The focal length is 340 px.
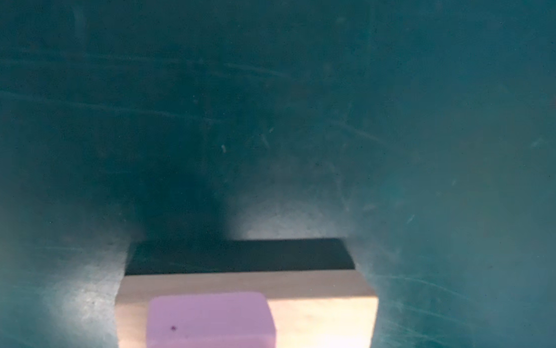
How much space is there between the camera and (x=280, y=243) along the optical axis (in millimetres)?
108

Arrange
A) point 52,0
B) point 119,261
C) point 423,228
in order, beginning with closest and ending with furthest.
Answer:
point 52,0
point 119,261
point 423,228

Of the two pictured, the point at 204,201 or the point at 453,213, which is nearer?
the point at 204,201

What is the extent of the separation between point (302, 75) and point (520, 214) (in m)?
0.08

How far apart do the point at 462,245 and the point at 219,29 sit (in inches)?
3.88

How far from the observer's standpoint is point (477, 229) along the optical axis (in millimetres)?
122

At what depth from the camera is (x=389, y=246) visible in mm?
117

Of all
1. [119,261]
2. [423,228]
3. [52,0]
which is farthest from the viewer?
[423,228]

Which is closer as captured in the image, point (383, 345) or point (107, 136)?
point (107, 136)

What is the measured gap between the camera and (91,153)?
0.284 feet

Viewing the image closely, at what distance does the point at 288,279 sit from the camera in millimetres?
105

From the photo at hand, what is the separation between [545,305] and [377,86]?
9.9 cm

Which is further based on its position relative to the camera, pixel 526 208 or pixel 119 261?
pixel 526 208

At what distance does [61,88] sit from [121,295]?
5.6 centimetres

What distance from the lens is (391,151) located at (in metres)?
0.11

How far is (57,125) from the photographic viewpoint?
82mm

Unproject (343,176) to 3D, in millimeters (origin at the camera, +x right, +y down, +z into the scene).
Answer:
(18, 1, 106)

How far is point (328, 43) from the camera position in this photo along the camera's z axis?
94 mm

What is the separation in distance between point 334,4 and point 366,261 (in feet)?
0.24

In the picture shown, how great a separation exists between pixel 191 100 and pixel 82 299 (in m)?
0.07

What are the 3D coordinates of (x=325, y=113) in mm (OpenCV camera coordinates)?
(12, -15, 99)

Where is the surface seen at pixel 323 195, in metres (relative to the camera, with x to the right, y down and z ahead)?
(0.012, 0.007, 0.107)

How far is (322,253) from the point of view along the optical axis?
0.11 m
